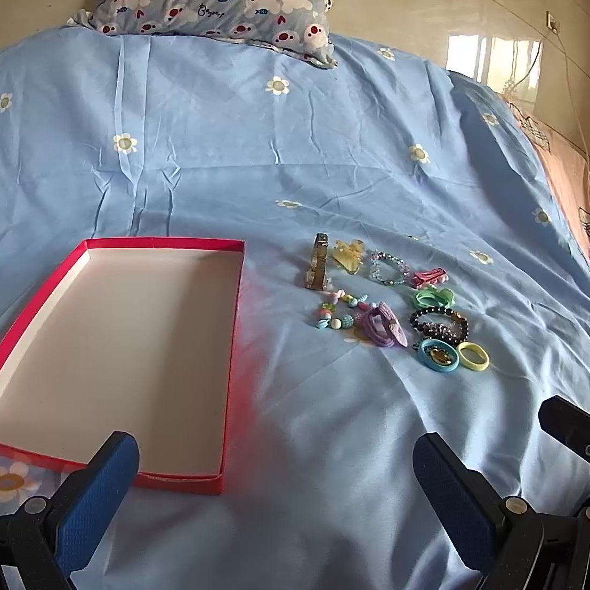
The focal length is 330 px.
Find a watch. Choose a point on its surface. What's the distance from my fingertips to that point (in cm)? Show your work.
Where the fingertips would meet: at (275, 427), depth ≈ 13.1 cm
Watch: at (320, 260), depth ≈ 33.0 cm
Ahead = object depth - fingertip depth = 33.0 - 13.1 = 19.9 cm
Right of the fingertips ≈ 4.5 cm
Down from the fingertips ≈ -11.8 cm
Distance = √(ahead² + right² + down²) = √(19.9² + 4.5² + (-11.8)²) = 23.6 cm
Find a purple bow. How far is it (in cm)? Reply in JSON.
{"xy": [383, 327], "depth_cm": 30.3}
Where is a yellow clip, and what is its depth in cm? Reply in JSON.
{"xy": [348, 255], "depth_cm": 37.4}
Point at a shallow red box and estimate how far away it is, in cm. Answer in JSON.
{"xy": [25, 332], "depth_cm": 24.9}
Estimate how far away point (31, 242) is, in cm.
42.6
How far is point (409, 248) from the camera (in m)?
0.422
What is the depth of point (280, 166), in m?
0.553
